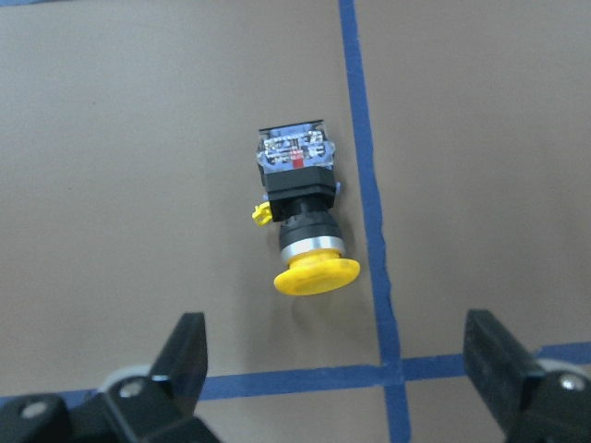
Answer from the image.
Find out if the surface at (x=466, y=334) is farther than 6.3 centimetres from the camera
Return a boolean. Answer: true
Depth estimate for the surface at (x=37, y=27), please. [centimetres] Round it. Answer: 27 centimetres
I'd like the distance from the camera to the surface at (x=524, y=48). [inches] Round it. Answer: 10 inches
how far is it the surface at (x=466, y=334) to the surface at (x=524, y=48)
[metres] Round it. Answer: 0.19 metres
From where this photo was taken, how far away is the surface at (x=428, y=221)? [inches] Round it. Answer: 9 inches
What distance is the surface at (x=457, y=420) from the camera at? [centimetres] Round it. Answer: 19 centimetres
